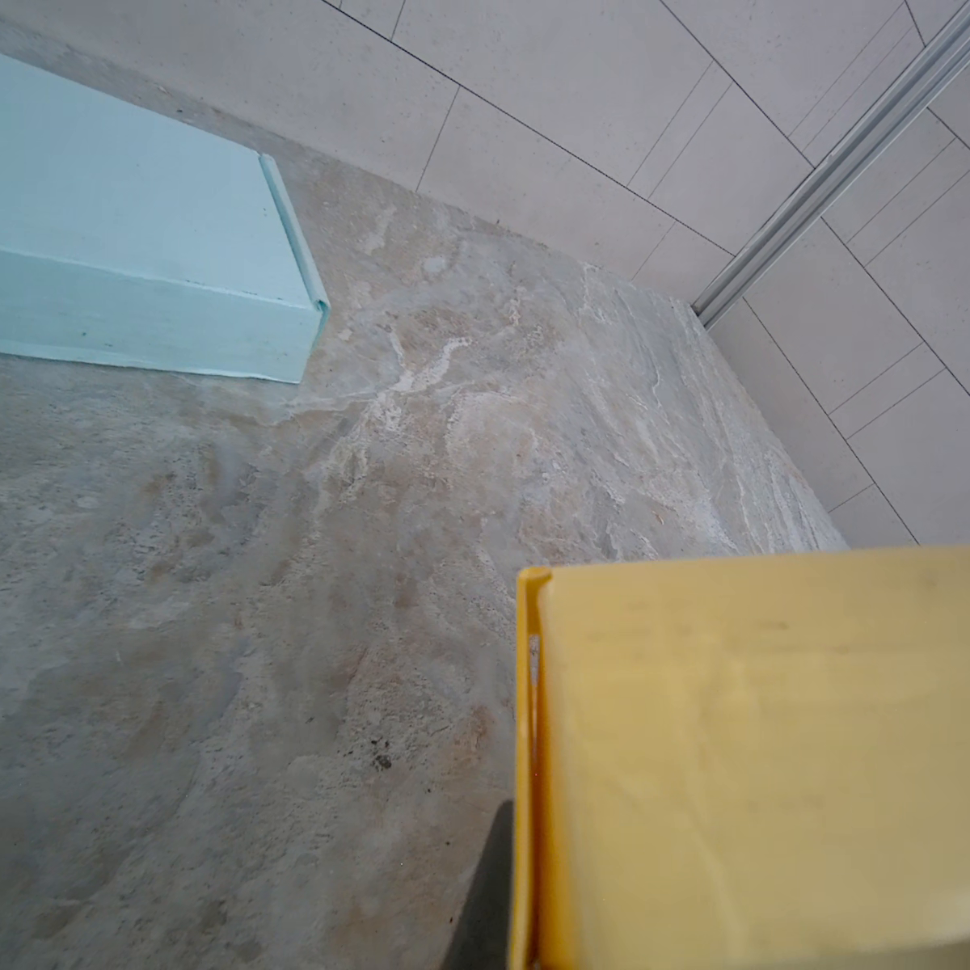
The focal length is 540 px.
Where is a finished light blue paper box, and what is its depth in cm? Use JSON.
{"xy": [43, 211], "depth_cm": 18.4}
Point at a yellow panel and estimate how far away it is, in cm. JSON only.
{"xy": [883, 757], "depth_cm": 5.7}
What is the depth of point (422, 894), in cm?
18.2
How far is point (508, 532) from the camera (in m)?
0.298
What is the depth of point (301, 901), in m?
0.162
